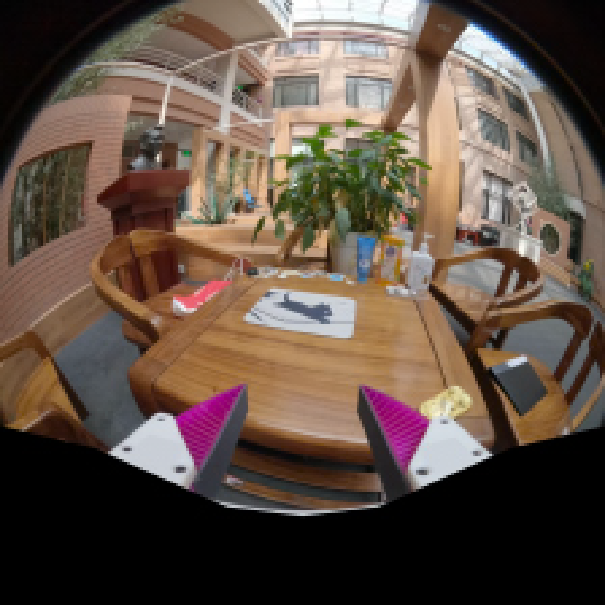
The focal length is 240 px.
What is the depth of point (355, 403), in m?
0.342
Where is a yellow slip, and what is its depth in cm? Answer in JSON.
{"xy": [449, 403], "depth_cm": 30.3}
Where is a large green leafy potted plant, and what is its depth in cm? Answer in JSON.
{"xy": [352, 185], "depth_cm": 114.1}
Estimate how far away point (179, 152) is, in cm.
532.2
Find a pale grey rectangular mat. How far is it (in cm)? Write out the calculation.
Position in the image: (293, 317)
Edges: (254, 305), (353, 319)
Span in pixels = sqrt((353 - 254)^2 + (319 - 305)^2) = 100 px
Actual span: about 26.2 cm
Depth = focal length * actual span / span in pixels = 240 * 26.2 / 100 = 62.9 cm
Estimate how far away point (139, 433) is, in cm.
7.5
